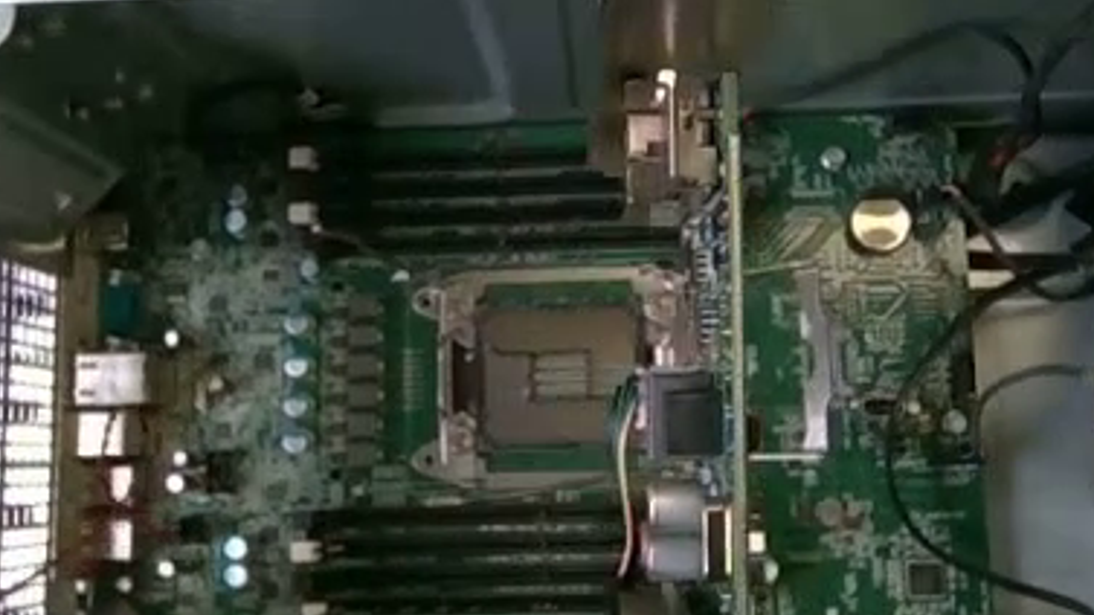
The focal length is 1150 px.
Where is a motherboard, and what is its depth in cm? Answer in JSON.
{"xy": [430, 372], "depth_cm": 40.4}
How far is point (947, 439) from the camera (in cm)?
39.1
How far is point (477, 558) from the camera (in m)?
0.390
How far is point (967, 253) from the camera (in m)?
0.407
